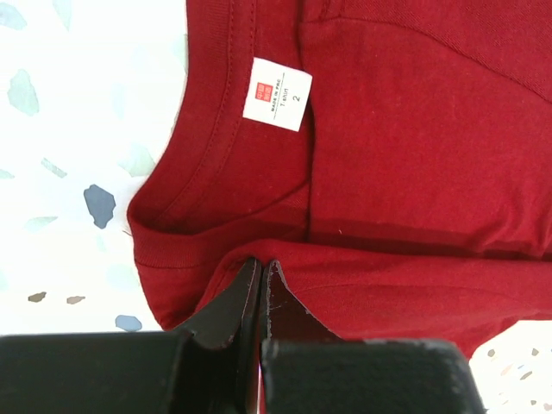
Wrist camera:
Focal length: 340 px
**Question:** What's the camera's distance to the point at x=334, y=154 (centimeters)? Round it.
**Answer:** 16

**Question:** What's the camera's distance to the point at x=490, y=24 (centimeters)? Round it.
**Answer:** 16

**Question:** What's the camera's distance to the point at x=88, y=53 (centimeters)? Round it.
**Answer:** 13

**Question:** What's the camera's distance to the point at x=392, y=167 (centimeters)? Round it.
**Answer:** 18

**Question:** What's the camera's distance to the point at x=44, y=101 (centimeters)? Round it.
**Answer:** 13

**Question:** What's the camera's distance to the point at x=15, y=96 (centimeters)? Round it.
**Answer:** 13

